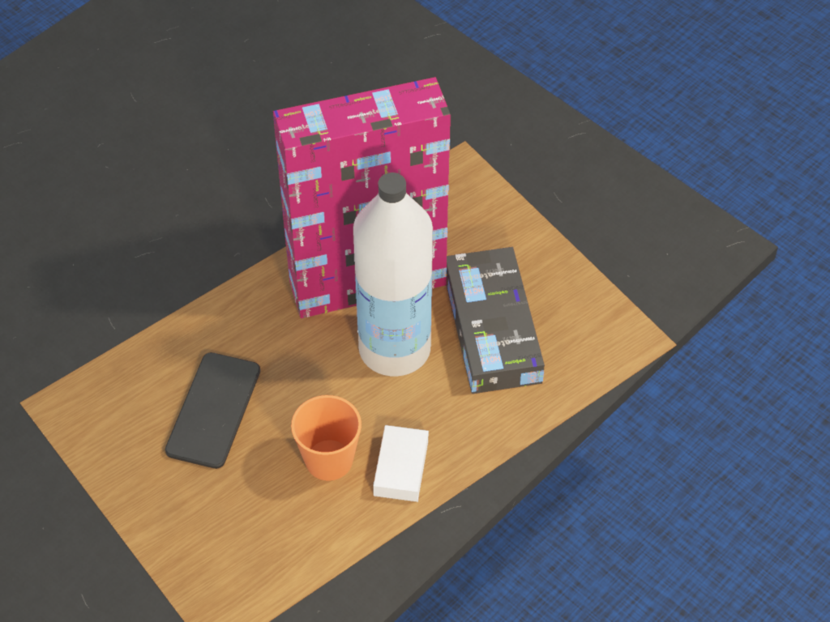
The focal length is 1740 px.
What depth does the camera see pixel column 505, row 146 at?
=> 2.31 m.
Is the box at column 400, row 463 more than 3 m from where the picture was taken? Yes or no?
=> No.
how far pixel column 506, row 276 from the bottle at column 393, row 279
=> 0.24 m.
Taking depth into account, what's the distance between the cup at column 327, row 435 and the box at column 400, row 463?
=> 0.10 m.
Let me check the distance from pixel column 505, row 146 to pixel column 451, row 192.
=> 0.11 m.
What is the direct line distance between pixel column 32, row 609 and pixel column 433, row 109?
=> 0.71 m.
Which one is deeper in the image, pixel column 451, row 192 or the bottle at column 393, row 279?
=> Pixel column 451, row 192.
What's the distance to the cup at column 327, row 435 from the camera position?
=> 2.03 m.
